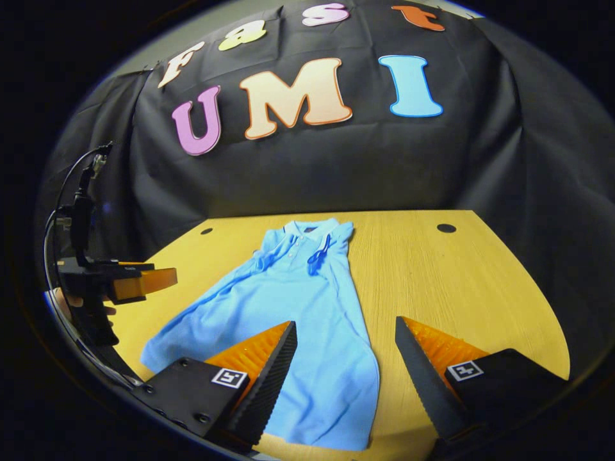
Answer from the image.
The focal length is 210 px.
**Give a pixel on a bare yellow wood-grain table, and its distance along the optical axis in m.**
(x=476, y=288), 0.250 meters

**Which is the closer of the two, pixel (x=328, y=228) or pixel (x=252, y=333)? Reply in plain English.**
Pixel (x=252, y=333) is closer to the camera.

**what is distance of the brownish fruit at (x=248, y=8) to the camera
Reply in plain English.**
The camera can't see the brownish fruit from here.

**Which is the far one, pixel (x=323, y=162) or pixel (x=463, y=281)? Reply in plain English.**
Pixel (x=323, y=162), by depth.

